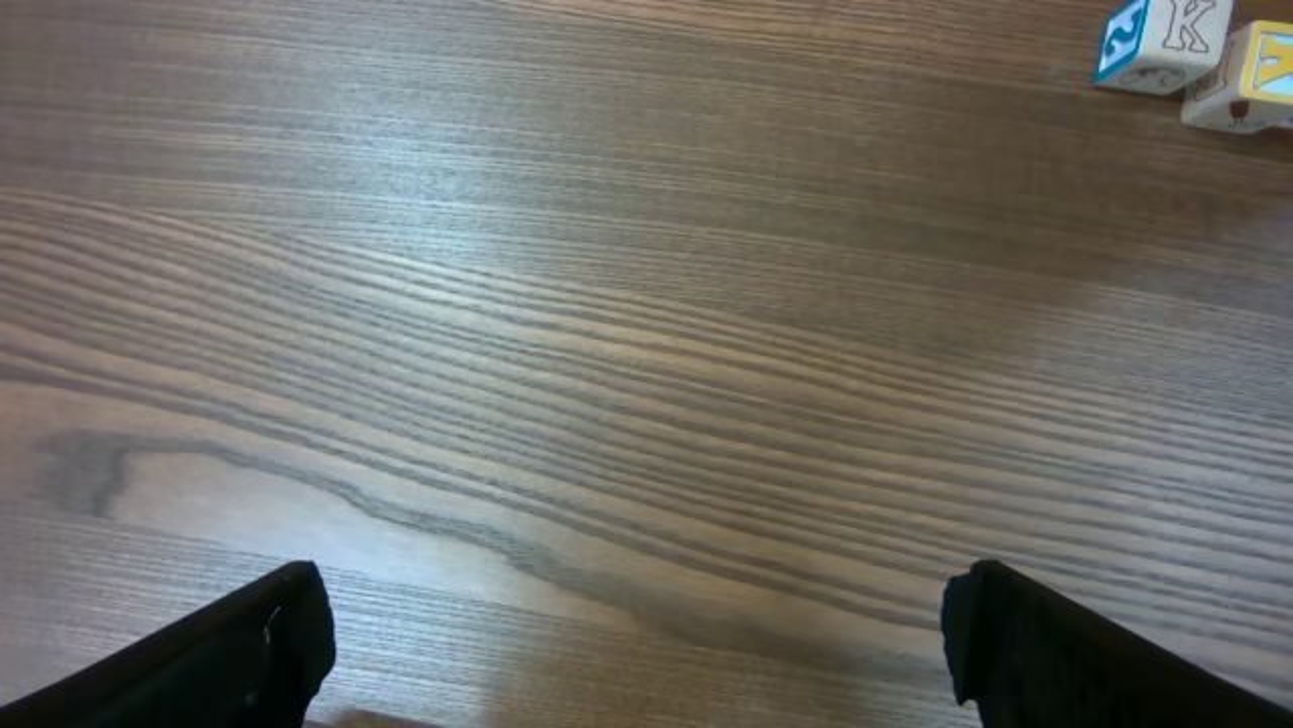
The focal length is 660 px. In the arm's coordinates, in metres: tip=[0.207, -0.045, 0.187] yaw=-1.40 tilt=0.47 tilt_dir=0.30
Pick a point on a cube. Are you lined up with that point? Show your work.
Cube: pixel (1164, 33)
Spot straight below the gripper: (675, 445)
Offset right in the picture ~ 0.188 m
Offset up in the picture ~ 0.164 m
Picture right, in the arm's axes = (cos(yaw), sin(yaw)) = (cos(-1.40), sin(-1.40)) = (0.170, -0.985)
Picture up, in the arm's axes = (-sin(yaw), cos(yaw)) = (0.985, 0.170)
Move = offset right * picture right + offset up * picture up = 0.188 * (0.170, -0.985) + 0.164 * (0.985, 0.170) = (0.194, -0.157) m
Target = tip + move = (0.207, -0.045) + (0.194, -0.157) = (0.401, -0.202) m
Distance to move = sqrt(0.194**2 + (-0.157)**2) = 0.250 m
Lined up (within 0.02 m)? 0.250 >= 0.02, so no
